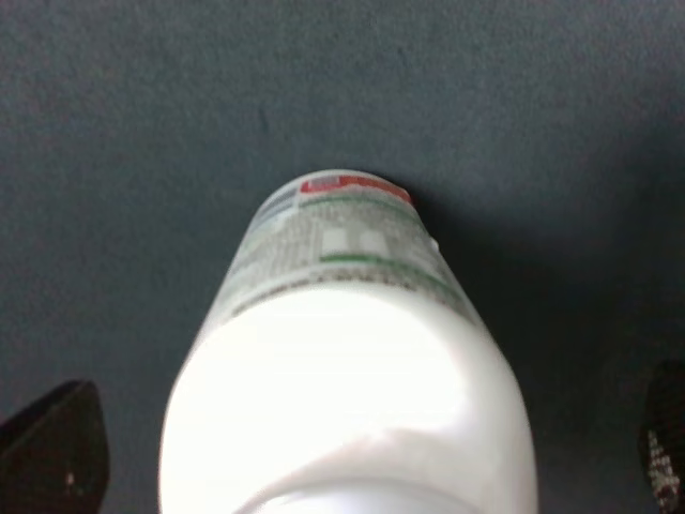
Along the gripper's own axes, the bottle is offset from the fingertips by 0.4 cm left, 3.1 cm up and 3.5 cm back.
